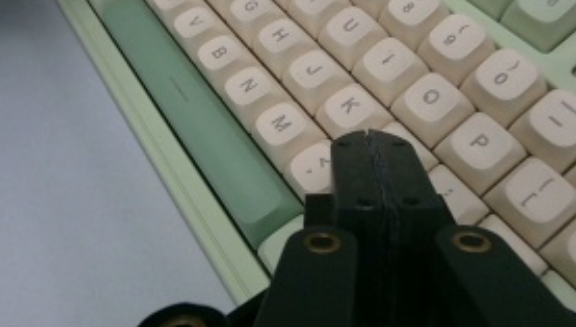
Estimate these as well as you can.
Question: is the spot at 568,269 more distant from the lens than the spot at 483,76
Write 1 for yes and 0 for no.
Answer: 0

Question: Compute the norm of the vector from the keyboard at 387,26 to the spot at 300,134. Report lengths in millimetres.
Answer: 48 millimetres

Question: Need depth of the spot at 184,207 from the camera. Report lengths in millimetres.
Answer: 140 millimetres

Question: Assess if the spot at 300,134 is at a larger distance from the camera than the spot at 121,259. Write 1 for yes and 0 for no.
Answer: 0

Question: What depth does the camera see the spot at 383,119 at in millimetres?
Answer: 129 millimetres

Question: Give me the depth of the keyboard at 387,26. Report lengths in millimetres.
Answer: 143 millimetres

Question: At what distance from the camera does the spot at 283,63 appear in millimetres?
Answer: 147 millimetres

